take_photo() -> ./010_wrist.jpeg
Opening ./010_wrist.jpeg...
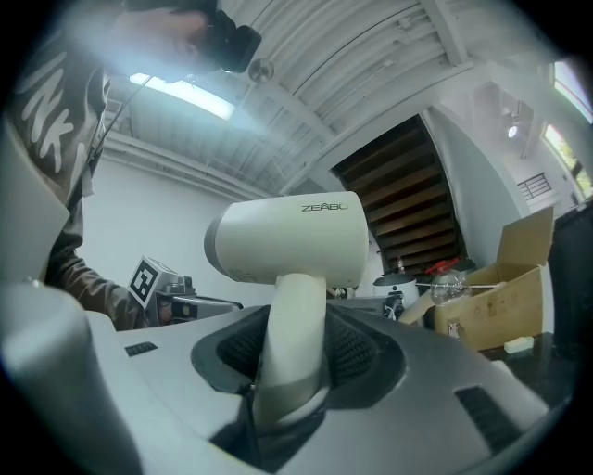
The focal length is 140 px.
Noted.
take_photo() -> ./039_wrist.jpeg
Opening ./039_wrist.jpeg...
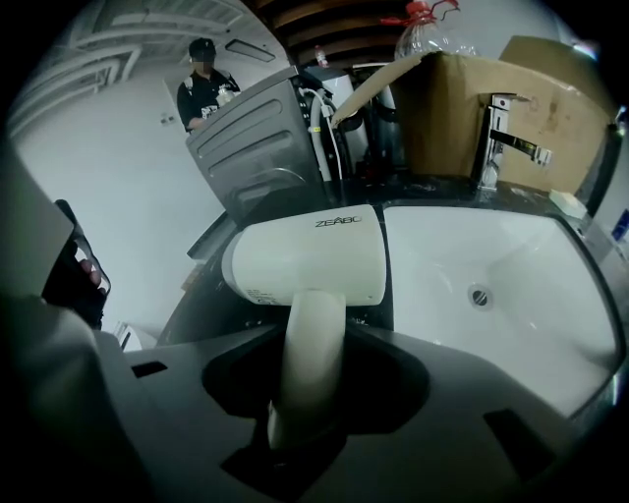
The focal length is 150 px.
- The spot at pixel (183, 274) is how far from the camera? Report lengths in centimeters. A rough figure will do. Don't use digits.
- One hundred thirty-two centimetres.
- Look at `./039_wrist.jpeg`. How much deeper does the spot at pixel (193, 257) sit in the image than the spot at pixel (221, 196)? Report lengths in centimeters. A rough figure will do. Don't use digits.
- Eighty-two centimetres.
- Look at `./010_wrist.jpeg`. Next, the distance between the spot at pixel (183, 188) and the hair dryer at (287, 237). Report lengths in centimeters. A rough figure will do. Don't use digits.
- Two hundred forty-nine centimetres.
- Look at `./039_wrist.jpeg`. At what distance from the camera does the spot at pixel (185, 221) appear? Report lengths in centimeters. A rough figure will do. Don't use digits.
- One hundred thirty-seven centimetres.
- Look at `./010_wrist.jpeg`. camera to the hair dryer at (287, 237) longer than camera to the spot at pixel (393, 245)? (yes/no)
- No.
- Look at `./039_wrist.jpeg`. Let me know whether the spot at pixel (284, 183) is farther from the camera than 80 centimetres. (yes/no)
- No.
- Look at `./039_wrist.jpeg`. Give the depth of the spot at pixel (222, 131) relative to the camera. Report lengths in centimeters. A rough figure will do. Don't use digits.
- Thirty-eight centimetres.
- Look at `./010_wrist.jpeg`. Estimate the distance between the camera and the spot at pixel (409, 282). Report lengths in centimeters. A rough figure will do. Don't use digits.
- One hundred twenty-four centimetres.
